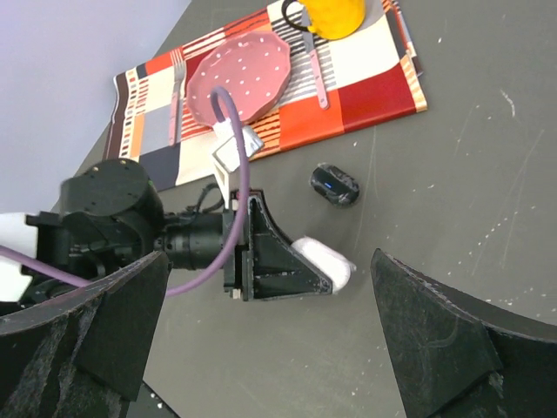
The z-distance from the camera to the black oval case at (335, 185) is 41.2 cm.
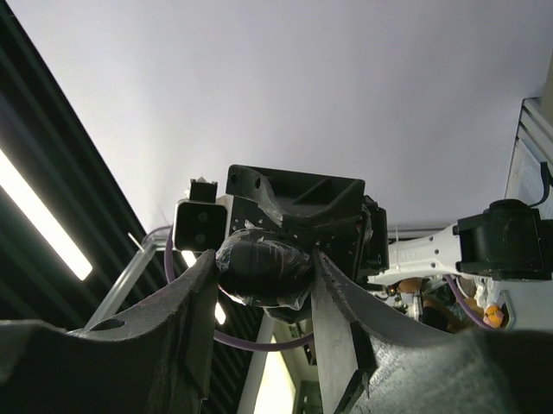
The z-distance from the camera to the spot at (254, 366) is 383.9 cm.
